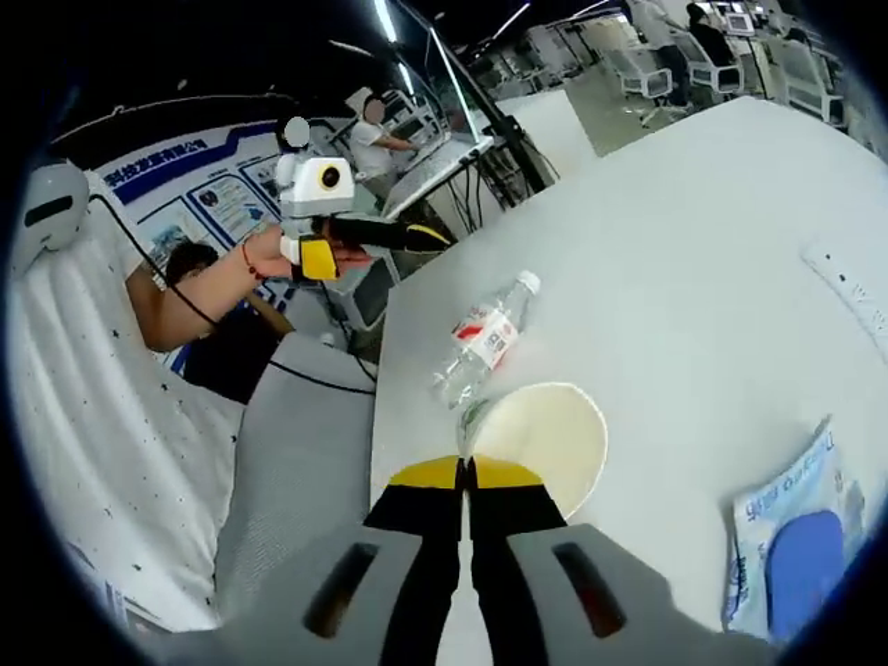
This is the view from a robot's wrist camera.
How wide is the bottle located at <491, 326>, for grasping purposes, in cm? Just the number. 5.6
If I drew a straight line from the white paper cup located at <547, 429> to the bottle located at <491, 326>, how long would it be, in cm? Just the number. 18.7
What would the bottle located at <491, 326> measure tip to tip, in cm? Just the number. 17.2
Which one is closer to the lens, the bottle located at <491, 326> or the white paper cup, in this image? white paper cup
